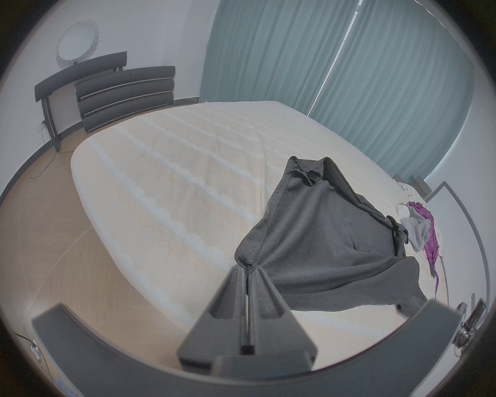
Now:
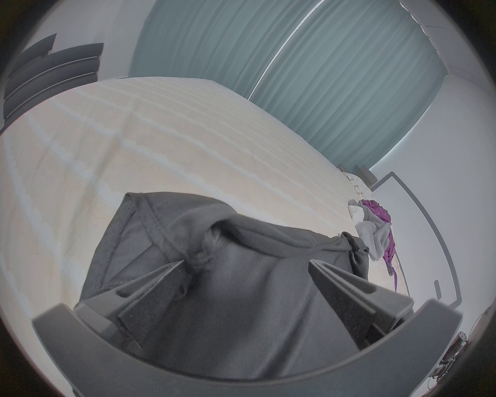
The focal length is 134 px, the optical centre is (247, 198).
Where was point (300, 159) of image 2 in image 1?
[356, 166]
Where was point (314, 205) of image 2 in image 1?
[366, 195]
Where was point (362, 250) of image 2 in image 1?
[402, 230]
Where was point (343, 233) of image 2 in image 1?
[388, 216]
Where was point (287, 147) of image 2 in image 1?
[346, 157]
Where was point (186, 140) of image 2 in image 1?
[293, 149]
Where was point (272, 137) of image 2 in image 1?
[335, 149]
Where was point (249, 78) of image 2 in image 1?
[307, 97]
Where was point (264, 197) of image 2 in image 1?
hidden
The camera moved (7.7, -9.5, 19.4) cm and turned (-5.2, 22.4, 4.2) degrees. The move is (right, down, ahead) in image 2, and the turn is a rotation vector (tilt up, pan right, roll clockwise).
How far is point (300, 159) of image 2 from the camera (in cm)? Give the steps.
In image 1: (356, 166)
Lens distortion: too large to triangulate
Depth ≈ 50.9 cm
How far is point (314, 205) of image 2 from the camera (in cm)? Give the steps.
In image 1: (366, 195)
Lens distortion: too large to triangulate
Depth ≈ 31.6 cm
